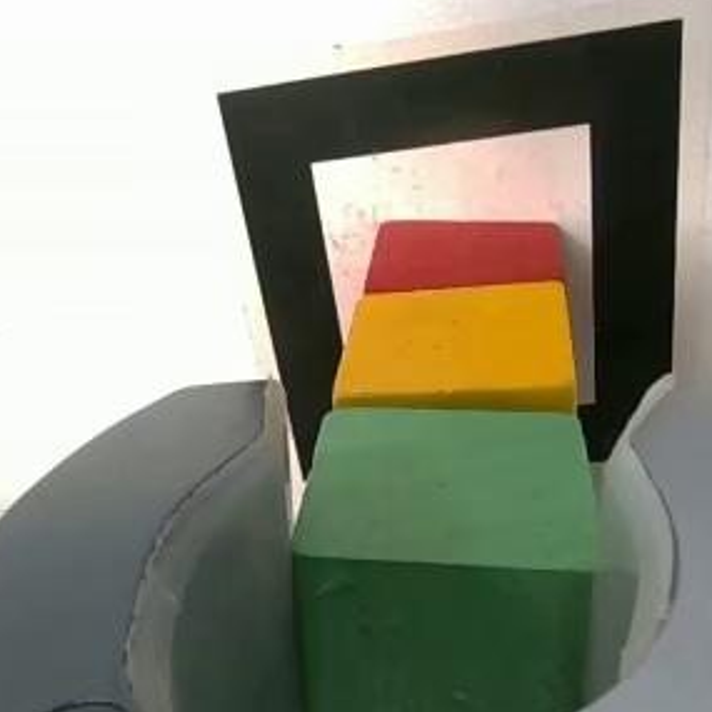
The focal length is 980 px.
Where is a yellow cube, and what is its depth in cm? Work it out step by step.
Position in the image: (450, 348)
Edges: (348, 347), (573, 347)
Span in the image = 573 - 348 = 225 px
Actual span ≈ 3.9 cm
Depth = focal length * actual span / span in the image = 980 * 3.9 / 225 = 17.0 cm
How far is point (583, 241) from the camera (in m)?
0.222
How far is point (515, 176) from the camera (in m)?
0.216
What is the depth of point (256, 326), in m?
0.248
